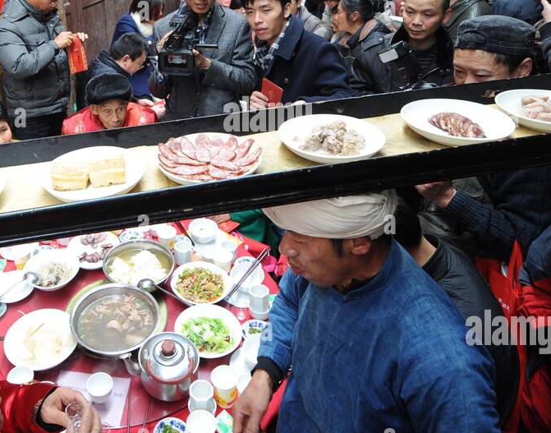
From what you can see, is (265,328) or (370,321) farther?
(265,328)

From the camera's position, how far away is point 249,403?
103 inches

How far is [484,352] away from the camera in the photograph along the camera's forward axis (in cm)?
214

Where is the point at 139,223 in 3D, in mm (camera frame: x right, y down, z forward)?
(-408, 15, 1604)

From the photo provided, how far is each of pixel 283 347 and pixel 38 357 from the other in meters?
1.35

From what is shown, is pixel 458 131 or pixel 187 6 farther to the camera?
pixel 187 6

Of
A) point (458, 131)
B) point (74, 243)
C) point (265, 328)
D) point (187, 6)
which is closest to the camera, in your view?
point (458, 131)

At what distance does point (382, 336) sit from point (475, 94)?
109 centimetres

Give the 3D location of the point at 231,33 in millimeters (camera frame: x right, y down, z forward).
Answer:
(-405, -1706, 4805)

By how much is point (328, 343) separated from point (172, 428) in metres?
0.93

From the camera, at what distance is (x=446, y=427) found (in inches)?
74.6

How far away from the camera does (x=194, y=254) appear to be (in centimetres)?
374

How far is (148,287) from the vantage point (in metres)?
3.40

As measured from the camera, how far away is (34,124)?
5559mm

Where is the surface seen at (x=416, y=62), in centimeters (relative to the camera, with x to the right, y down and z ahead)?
(114, -124, 421)

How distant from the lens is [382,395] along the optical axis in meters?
2.12

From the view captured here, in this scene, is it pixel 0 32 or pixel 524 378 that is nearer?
pixel 524 378

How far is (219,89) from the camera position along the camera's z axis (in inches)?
187

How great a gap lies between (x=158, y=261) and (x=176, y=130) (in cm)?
175

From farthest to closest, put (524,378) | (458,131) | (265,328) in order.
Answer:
(265,328)
(524,378)
(458,131)

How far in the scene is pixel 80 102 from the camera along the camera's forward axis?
281 inches

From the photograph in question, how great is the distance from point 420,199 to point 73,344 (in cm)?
214

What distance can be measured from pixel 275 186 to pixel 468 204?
1541 mm
